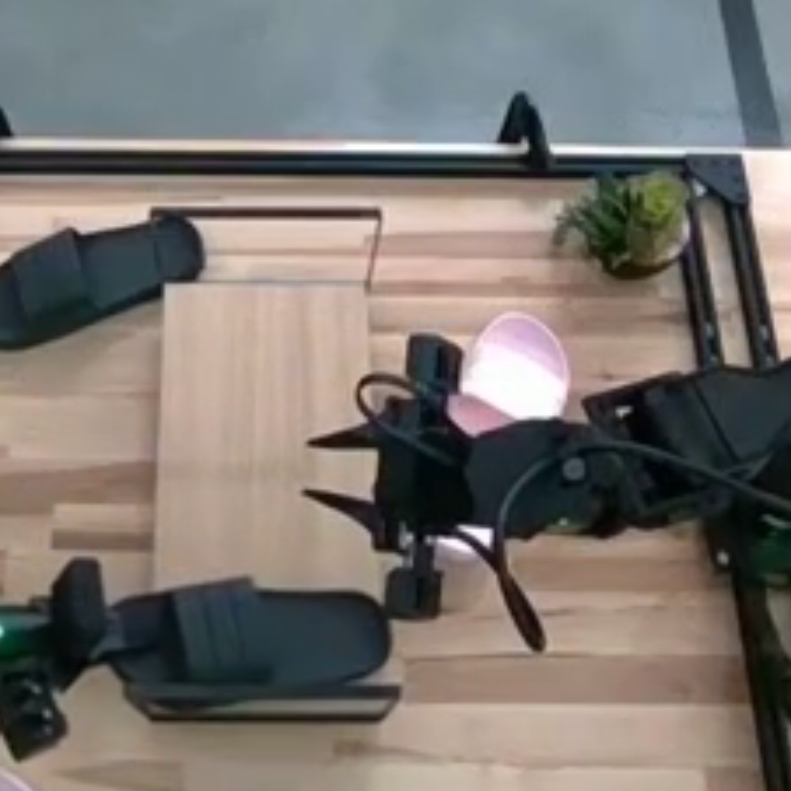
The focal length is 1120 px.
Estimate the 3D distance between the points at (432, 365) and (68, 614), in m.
0.31
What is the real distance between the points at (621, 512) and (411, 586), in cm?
13.2
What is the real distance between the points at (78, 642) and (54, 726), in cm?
7.1
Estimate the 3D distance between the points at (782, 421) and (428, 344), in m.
0.21
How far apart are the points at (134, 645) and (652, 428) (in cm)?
44.5
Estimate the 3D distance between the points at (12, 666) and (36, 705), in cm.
3.9
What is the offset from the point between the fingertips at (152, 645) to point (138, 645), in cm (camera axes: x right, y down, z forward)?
-1.0, -0.5, -1.7
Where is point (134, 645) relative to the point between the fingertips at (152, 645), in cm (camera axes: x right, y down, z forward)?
-1.2, -0.5, -2.0
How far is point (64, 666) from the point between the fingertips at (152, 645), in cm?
7.2
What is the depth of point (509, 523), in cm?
67.5
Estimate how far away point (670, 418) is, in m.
0.63
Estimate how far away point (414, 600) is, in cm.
68.3
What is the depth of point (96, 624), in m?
0.79
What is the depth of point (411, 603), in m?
0.68
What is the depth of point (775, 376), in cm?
63.8
